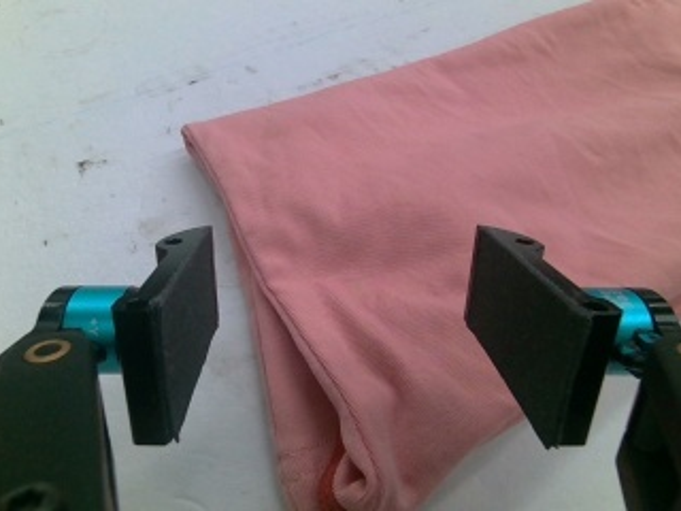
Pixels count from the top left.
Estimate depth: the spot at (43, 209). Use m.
The camera is 0.179 m from the spot at (43, 209).
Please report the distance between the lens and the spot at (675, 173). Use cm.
Roughly 20.7 cm.
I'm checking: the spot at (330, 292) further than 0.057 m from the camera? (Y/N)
Y
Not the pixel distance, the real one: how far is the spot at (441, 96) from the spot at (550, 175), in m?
Best guess: 0.062 m.
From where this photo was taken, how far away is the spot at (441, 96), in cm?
Roughly 22.0 cm from the viewpoint.
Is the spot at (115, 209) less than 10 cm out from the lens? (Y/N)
N
